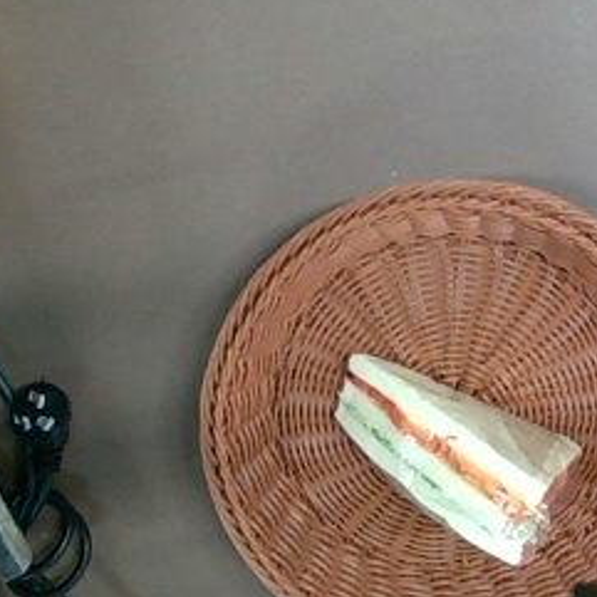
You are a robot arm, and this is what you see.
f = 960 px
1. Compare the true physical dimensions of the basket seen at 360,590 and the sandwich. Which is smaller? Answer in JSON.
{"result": "sandwich"}
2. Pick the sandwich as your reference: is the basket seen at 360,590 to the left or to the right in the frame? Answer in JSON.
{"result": "left"}
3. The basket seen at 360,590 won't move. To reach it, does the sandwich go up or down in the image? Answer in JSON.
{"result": "down"}
